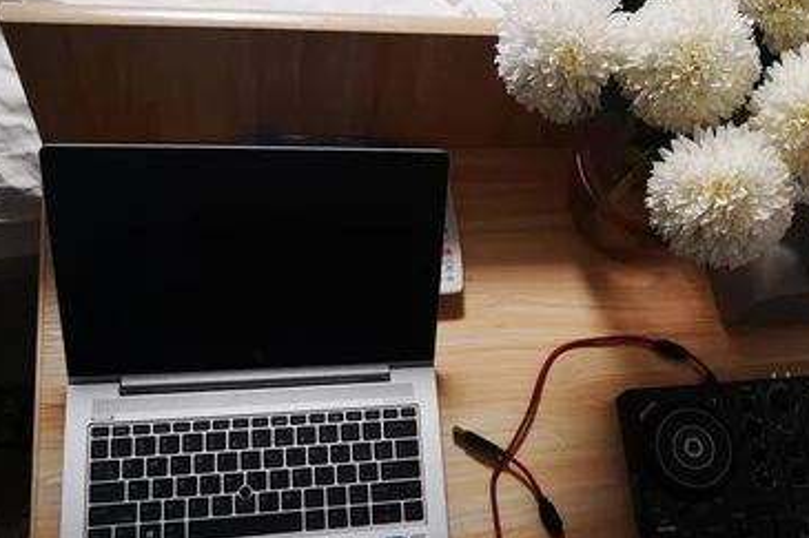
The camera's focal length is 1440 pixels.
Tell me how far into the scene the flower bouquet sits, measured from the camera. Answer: Approx. 40.1 in
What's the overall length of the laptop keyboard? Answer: Approx. 10.3 in
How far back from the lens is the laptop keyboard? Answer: Approx. 45.3 in
